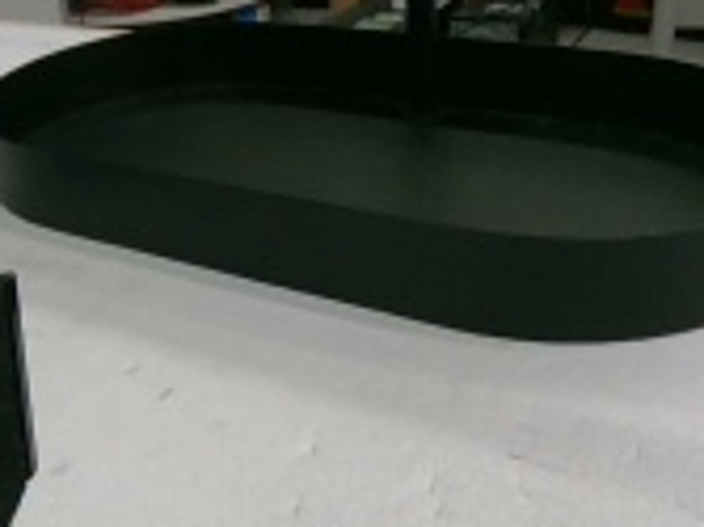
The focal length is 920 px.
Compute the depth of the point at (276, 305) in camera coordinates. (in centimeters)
25.5
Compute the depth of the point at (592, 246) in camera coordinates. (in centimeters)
21.9
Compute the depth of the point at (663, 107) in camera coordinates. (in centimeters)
33.9
